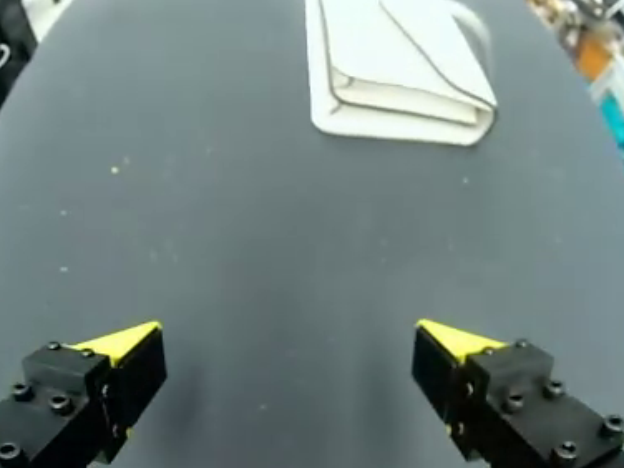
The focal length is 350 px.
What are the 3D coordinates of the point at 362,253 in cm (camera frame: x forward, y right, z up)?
(20.9, 3.0, -1.2)

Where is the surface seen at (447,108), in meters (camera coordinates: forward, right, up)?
(0.221, 0.095, 0.085)

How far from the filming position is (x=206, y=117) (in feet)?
0.76

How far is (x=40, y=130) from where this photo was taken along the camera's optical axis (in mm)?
204

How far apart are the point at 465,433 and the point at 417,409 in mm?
112

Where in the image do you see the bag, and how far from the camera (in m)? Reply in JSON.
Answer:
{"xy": [395, 40], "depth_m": 0.218}

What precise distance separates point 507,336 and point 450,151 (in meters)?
0.14

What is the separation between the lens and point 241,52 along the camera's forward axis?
264 millimetres

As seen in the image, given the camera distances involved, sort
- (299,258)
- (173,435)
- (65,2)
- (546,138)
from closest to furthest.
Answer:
(173,435)
(299,258)
(546,138)
(65,2)

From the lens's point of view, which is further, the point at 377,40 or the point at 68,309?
the point at 377,40

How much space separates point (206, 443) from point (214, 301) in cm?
7.9

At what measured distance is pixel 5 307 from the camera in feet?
0.50

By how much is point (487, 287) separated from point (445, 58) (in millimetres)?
163

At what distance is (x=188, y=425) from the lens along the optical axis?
0.506 feet

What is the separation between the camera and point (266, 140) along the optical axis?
0.756ft

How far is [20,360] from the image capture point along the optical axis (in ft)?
0.47

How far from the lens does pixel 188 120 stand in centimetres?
22.7

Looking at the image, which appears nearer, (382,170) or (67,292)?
(67,292)
